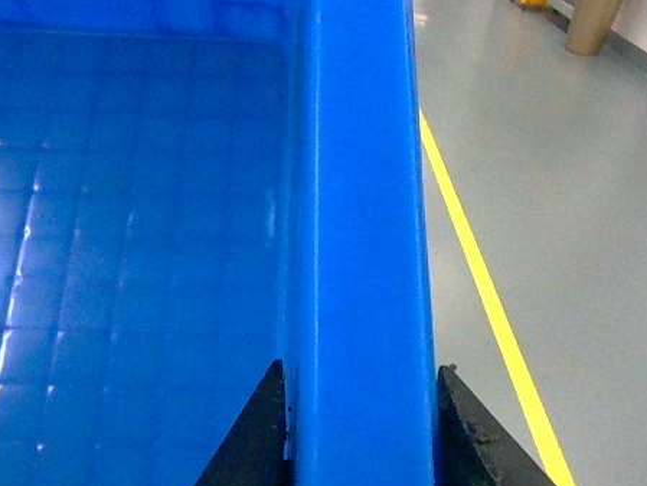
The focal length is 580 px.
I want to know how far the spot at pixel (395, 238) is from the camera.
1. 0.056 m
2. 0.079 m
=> 2
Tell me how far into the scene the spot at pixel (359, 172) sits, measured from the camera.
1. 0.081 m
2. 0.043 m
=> 1
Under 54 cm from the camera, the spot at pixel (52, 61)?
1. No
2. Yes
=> 2
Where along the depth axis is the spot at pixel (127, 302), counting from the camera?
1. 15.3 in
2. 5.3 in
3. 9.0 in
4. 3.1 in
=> 3
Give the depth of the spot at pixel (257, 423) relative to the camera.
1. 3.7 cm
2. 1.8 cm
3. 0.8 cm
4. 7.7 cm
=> 4
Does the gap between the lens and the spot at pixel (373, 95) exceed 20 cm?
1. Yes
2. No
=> 2
